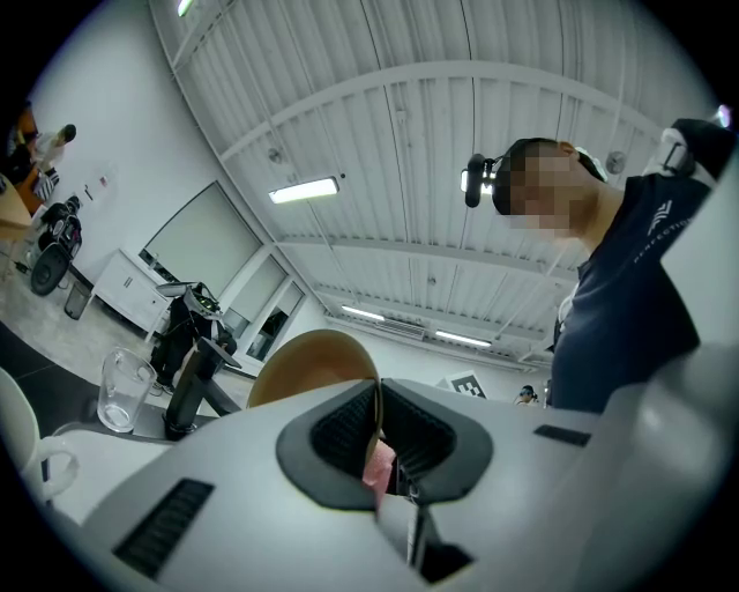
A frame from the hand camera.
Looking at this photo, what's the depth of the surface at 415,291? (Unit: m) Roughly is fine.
I'd estimate 3.35 meters.

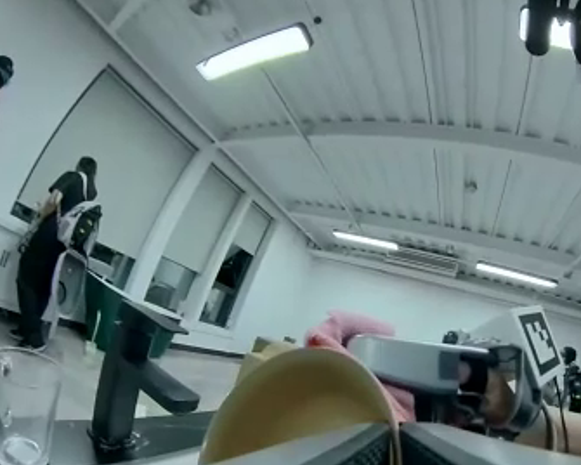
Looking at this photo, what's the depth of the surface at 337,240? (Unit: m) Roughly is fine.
I'd estimate 5.02 meters.

